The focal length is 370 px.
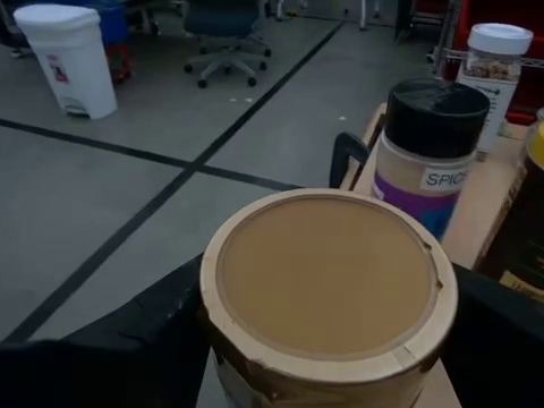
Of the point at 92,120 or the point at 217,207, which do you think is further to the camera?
the point at 92,120

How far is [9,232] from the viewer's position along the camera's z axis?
163.7 centimetres

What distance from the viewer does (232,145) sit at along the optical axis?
217.6 centimetres

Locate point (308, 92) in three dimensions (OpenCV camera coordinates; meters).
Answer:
(0.283, -0.846, 2.776)

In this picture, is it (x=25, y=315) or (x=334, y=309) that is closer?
(x=334, y=309)

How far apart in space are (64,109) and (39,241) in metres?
1.407

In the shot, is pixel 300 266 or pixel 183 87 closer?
pixel 300 266

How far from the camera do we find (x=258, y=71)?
122.88 inches

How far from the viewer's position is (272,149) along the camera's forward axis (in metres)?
2.141

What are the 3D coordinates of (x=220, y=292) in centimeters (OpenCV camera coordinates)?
(-1.1, 1.9, 7.9)

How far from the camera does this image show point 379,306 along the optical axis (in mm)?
80

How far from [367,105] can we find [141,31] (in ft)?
9.475

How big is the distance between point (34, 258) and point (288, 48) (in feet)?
9.837

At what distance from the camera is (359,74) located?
3060 mm

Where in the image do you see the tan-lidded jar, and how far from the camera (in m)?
(326, 288), 0.085 m

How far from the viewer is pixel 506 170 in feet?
1.013

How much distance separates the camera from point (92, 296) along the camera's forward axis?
1.358 m

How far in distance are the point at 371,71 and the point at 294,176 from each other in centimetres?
170.9
